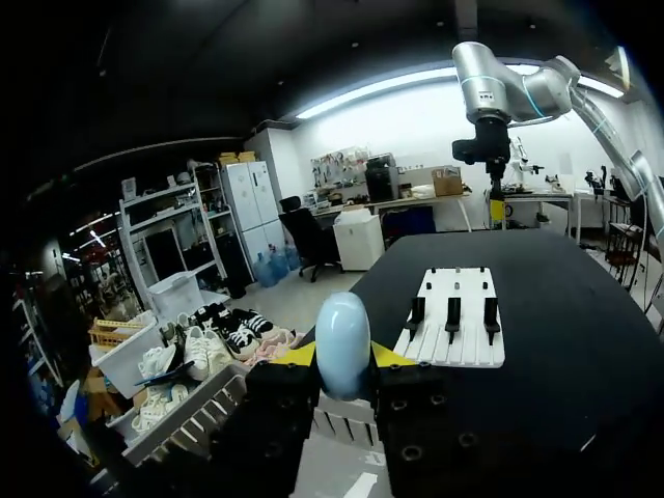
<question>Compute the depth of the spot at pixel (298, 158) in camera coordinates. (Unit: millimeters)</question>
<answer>3845 millimeters</answer>
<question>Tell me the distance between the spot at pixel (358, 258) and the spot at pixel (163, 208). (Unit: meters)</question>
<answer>2.785 meters</answer>
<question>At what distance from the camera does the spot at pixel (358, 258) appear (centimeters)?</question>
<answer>260.8 centimeters</answer>
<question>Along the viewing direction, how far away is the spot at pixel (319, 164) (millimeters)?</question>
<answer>3669 millimeters</answer>
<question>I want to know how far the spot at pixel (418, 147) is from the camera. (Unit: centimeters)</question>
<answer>277.7 centimeters</answer>
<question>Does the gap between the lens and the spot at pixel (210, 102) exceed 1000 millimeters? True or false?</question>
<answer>true</answer>
